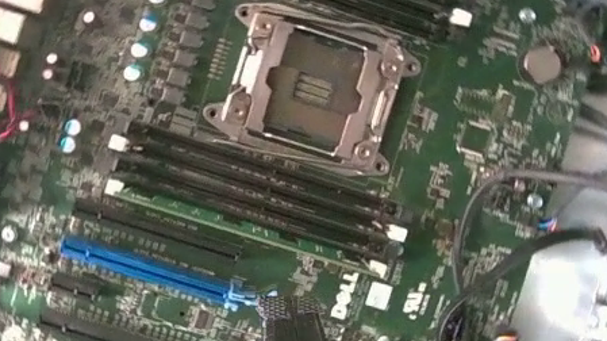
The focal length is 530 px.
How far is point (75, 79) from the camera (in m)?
0.274
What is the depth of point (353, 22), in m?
0.288
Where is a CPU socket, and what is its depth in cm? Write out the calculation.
Position in the image: (315, 80)
Endpoints: (238, 63), (389, 110)
Apparent span = sqrt((389 - 238)**2 + (110 - 63)**2) = 158 px
Physical span ~ 8.4 cm
Distance = focal length * physical span / apparent span = 530 * 8.4 / 158 = 28.2 cm
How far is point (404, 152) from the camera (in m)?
0.291
